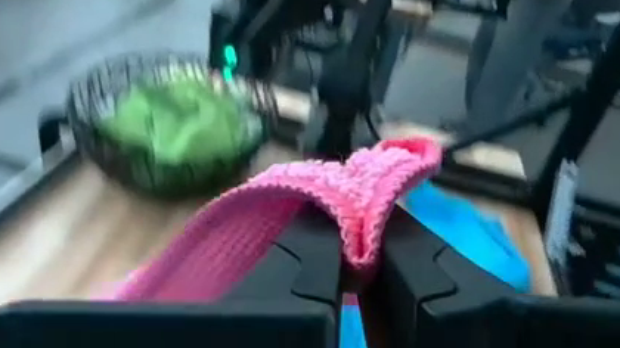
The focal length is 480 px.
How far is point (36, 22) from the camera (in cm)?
304.4
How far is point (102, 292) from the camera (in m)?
0.555
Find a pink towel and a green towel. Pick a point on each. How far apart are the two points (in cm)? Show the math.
Pink towel: at (353, 188), depth: about 9.4 cm
Green towel: at (176, 120), depth: about 66.7 cm
Difference in the image plane: about 19.1 cm
Depth difference = 66.7 - 9.4 = 57.3 cm
Distance = sqrt(difference in the image plane^2 + depth difference^2) = sqrt(19.1^2 + 57.3^2) = 60.4 cm
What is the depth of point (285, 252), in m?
0.072
